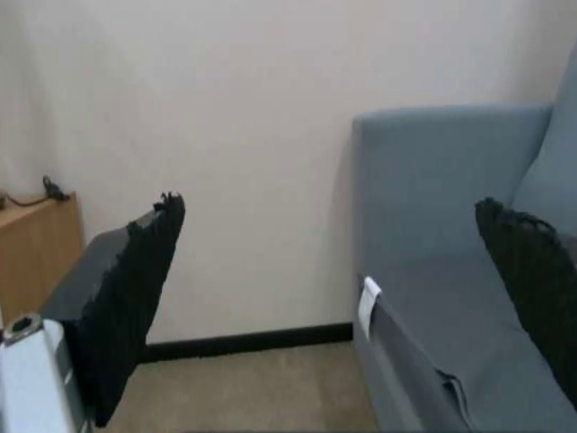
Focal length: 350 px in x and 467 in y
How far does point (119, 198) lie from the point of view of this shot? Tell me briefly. Point (119, 198) appears at a camera distance of 41.3 inches.
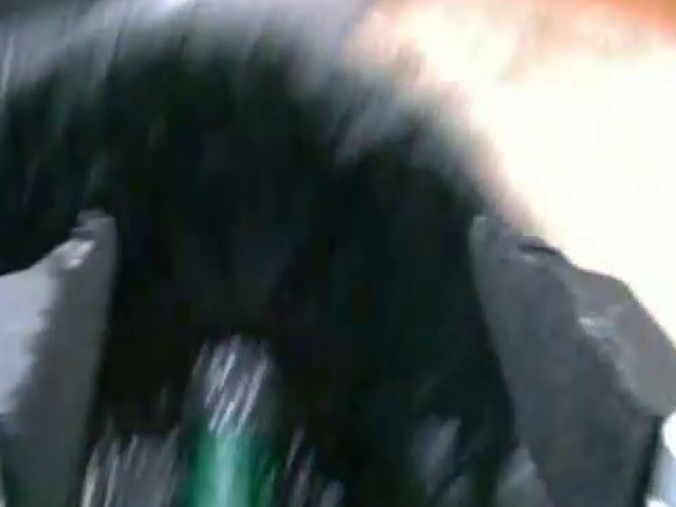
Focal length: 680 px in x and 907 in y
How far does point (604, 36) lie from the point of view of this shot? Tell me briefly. Point (604, 36) appears at a camera distance of 38.3 inches.
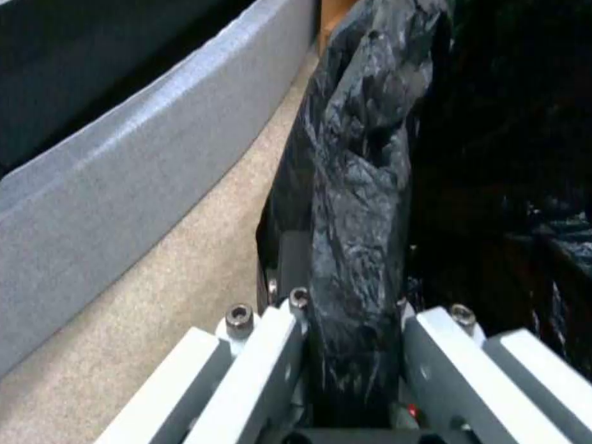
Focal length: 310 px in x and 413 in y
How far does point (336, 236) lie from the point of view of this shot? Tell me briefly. Point (336, 236) appears at a camera distance of 3.7 inches.
